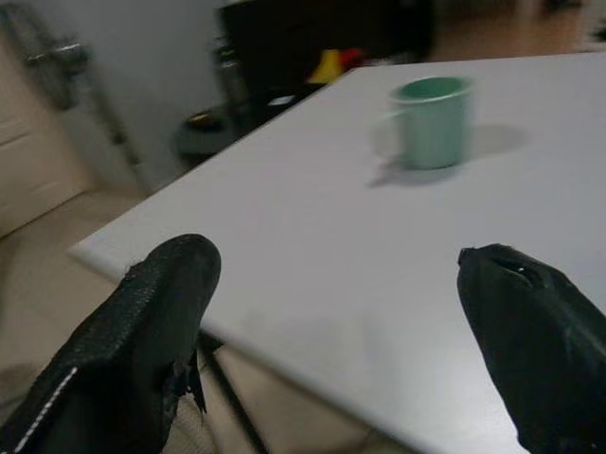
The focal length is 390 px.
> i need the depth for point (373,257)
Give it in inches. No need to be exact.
About 13 inches.
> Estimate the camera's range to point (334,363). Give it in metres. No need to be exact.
About 0.26 metres.
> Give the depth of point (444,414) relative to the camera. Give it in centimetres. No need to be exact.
About 21 centimetres.
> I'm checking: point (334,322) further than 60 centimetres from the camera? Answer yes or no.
No.
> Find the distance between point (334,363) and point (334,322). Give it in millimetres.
About 35 millimetres.
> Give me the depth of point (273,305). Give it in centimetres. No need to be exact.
About 31 centimetres.
